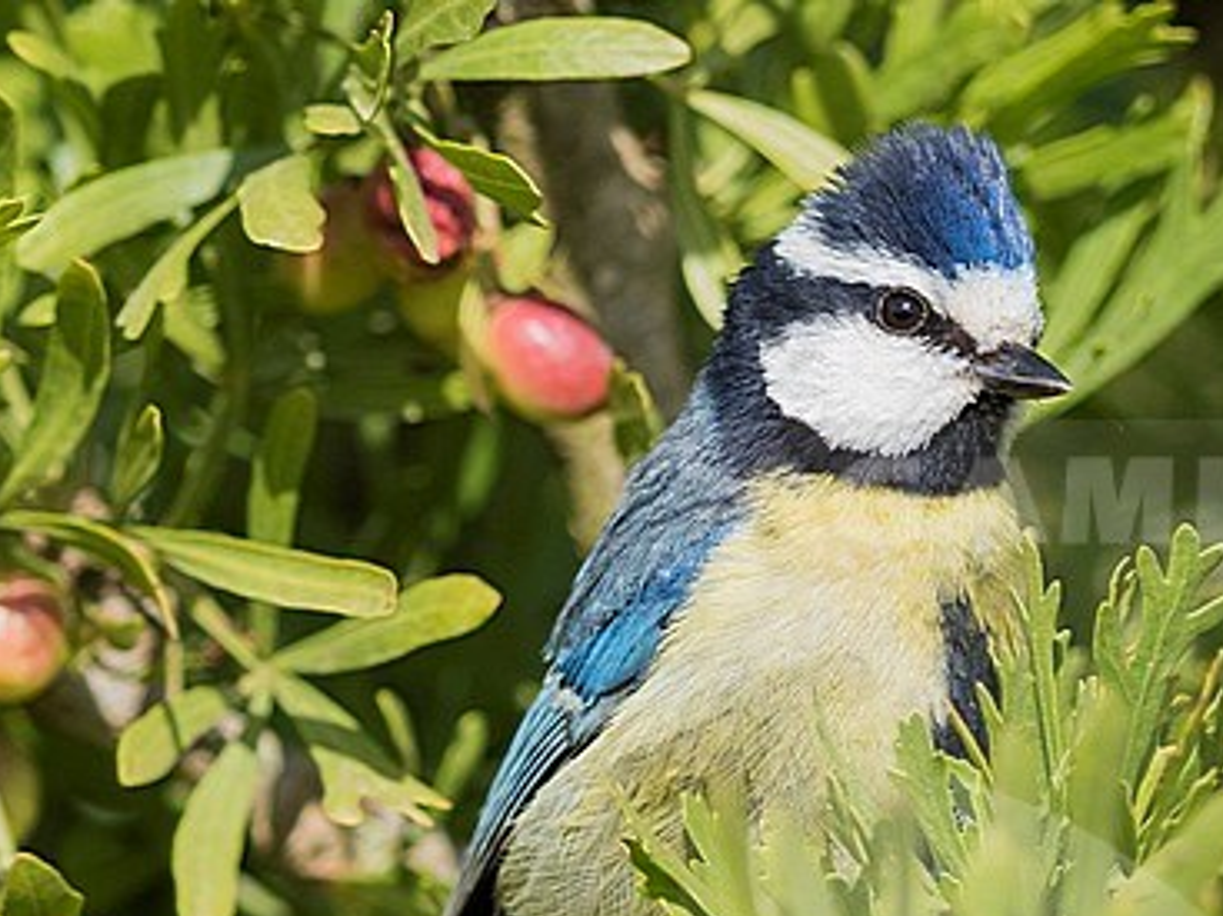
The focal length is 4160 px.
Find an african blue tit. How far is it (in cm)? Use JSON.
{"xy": [714, 667], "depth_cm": 35.1}
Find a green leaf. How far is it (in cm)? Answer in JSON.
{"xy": [561, 51], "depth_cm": 31.0}
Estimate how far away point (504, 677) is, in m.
0.36
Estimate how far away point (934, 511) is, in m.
0.37
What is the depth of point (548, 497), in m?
0.36
